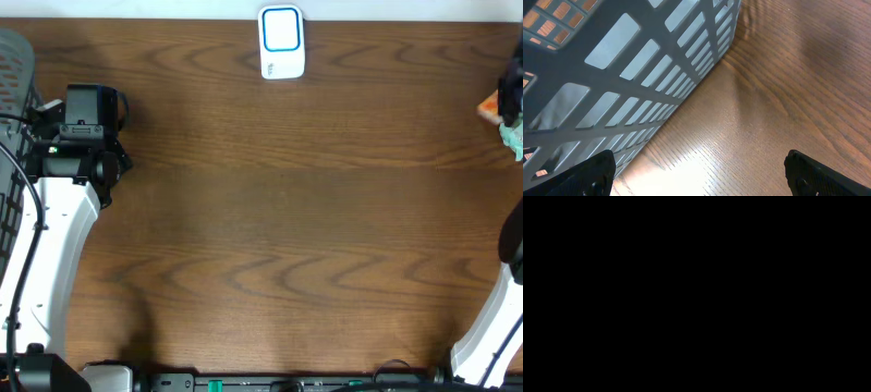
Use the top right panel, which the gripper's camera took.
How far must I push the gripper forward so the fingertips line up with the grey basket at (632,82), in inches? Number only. 1.0
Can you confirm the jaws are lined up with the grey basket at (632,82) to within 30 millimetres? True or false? False
